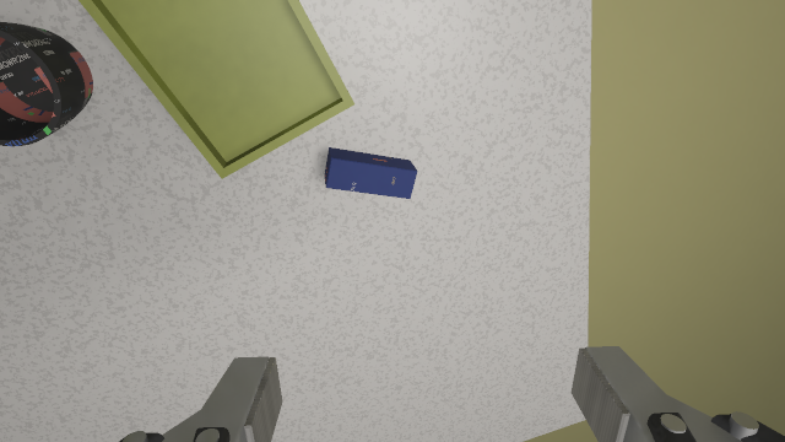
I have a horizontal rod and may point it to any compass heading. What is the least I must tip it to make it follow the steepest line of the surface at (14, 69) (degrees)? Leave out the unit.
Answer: 0
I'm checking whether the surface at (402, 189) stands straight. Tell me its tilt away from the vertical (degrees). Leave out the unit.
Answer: 90
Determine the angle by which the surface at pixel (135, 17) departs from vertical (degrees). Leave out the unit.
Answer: 90
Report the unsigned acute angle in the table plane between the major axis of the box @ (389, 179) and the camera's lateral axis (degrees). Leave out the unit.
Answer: 13
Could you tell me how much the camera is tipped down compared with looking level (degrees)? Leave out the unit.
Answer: 60
